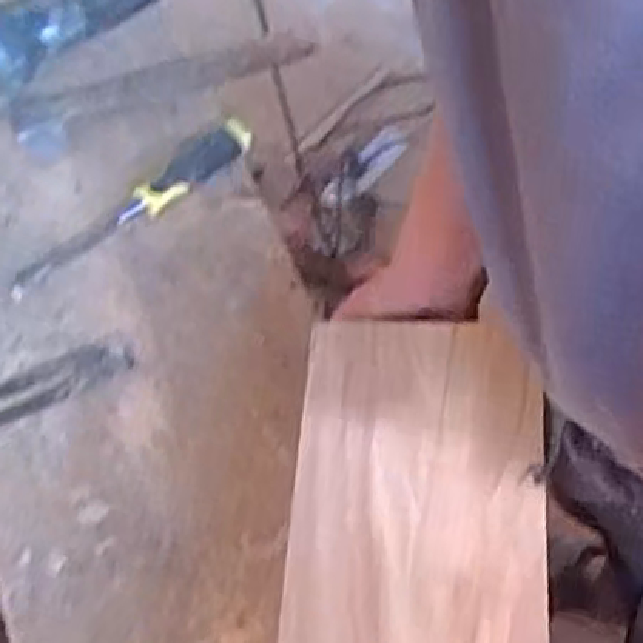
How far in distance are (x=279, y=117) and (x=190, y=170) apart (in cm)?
78.3

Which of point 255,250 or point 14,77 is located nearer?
point 255,250

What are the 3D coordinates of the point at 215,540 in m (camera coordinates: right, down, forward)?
(-0.081, 0.167, 0.719)

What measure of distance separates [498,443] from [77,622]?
349 millimetres

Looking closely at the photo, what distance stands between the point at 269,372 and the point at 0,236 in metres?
0.292

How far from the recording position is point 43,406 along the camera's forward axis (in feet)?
2.610

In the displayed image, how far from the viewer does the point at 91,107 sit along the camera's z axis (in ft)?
3.140

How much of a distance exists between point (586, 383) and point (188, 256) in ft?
1.875

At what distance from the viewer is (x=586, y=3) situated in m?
0.213

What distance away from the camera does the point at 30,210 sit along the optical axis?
0.912 meters

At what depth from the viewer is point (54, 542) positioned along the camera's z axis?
2.406 feet

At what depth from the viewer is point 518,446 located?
56.4 centimetres

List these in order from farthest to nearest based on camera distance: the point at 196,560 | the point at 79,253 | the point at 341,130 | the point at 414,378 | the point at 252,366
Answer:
the point at 341,130 > the point at 79,253 > the point at 252,366 > the point at 196,560 > the point at 414,378

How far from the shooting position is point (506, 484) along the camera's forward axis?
1.808 ft

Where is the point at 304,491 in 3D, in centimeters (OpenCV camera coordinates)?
(-1.0, 10.2, 56.2)

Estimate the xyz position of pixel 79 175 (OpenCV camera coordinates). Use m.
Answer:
(-0.226, -0.136, 0.926)

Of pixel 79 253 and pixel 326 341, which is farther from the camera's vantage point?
pixel 79 253

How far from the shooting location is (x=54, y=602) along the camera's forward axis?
0.706 meters

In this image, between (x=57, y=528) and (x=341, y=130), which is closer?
(x=57, y=528)

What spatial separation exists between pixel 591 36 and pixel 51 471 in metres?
0.640

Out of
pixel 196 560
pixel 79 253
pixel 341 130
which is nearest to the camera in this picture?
pixel 196 560

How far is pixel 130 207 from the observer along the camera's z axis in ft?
2.874

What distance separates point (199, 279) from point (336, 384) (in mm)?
288
